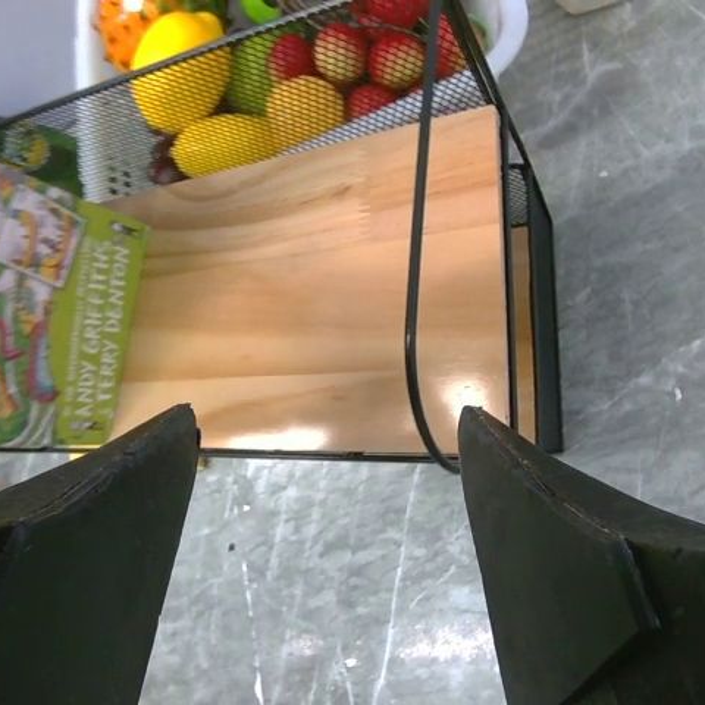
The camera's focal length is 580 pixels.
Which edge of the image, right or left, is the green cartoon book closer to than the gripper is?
Left.
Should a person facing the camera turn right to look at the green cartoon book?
Yes.
